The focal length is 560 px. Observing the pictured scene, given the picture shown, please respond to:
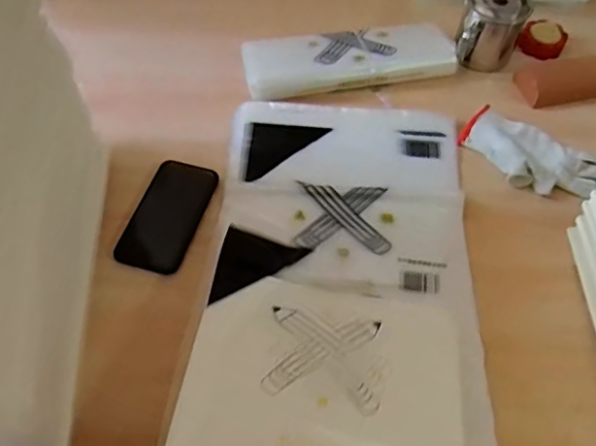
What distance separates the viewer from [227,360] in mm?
518

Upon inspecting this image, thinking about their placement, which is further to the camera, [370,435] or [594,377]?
[594,377]

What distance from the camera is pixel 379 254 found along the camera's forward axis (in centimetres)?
64.1

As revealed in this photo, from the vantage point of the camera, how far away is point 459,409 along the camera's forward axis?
1.697ft

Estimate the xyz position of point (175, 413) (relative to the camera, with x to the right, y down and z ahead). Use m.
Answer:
(-0.106, 0.164, 0.482)

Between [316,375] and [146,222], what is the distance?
28.0 cm

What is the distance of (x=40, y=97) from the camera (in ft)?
1.60

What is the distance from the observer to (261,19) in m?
0.93

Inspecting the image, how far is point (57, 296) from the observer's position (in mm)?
485

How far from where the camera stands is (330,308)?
0.57 metres

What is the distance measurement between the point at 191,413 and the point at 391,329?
21.1 centimetres

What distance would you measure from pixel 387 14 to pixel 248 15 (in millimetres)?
230

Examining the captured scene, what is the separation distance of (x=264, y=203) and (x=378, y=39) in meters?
0.31

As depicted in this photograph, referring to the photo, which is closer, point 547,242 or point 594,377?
point 594,377

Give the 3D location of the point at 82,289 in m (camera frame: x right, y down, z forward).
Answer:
(-0.217, 0.067, 0.563)

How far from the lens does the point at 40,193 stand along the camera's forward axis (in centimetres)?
48.8

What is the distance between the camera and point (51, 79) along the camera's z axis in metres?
0.53

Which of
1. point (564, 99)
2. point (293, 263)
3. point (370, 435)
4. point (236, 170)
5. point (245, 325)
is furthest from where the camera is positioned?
point (564, 99)

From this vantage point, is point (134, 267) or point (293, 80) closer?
point (134, 267)

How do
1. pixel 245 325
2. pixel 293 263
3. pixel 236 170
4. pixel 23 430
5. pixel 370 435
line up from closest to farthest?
pixel 23 430
pixel 370 435
pixel 245 325
pixel 293 263
pixel 236 170

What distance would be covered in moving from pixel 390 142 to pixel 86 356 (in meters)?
0.44

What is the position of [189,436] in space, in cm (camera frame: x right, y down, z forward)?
(-9.0, 17.7, 46.4)

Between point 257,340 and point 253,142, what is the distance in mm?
284
